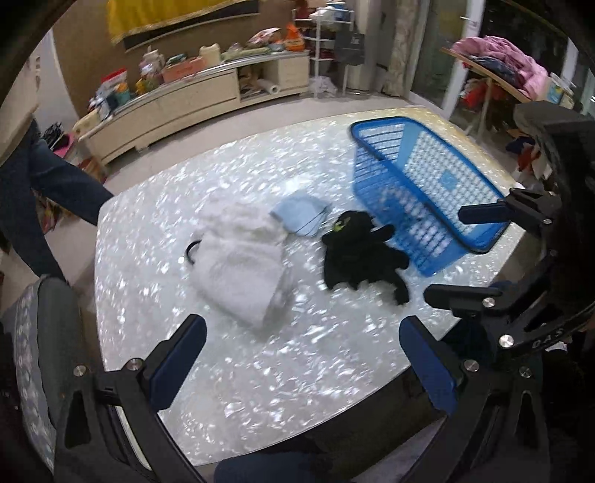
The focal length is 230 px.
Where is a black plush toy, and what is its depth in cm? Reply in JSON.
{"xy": [357, 252], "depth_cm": 30.8}
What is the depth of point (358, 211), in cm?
31.9
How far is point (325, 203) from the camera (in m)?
0.393
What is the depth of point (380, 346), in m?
0.275
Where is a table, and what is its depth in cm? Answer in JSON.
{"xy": [260, 371], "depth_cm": 25.9}
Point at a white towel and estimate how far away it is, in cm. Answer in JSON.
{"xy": [241, 267], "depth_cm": 29.6}
